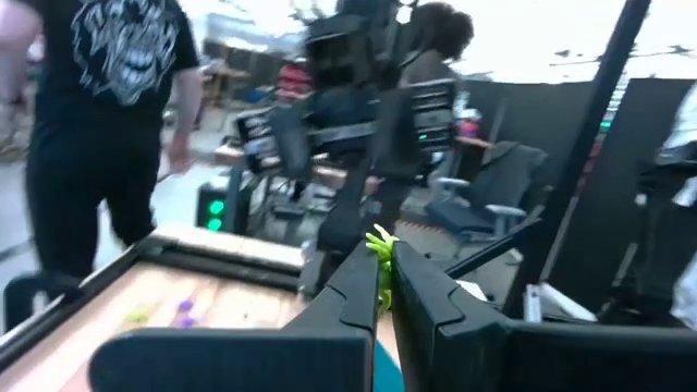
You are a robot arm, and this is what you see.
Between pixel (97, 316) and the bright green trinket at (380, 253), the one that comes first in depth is the bright green trinket at (380, 253).
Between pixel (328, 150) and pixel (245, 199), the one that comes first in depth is pixel (328, 150).
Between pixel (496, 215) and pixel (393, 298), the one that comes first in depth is pixel (393, 298).
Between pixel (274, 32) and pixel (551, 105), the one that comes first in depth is pixel (551, 105).
